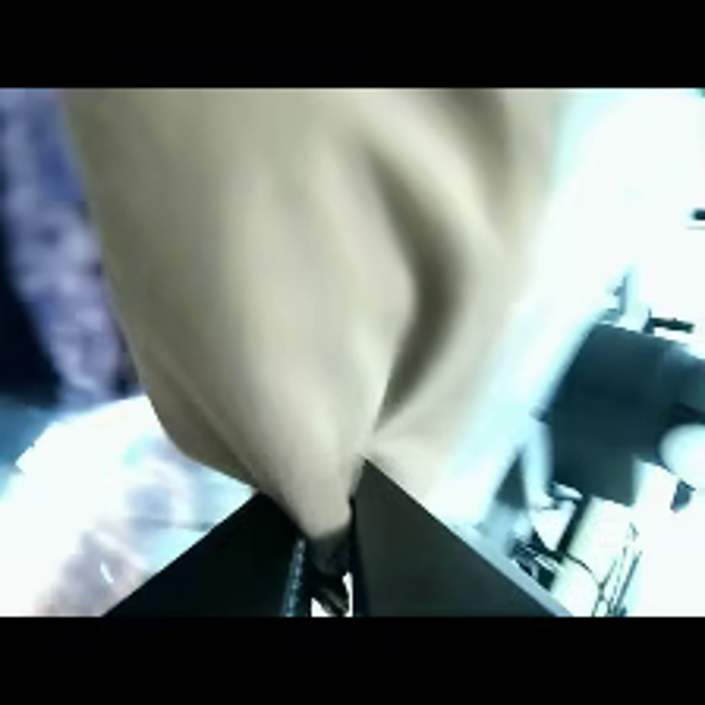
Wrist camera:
The spot at pixel [29, 127] appears at a camera distance of 6.6in.
The spot at pixel [70, 303] appears at a camera distance of 7.6in.
The spot at pixel [136, 398] appears at a camera distance of 8.8in.
The spot at pixel [527, 442] appears at a camera distance of 20.7in.
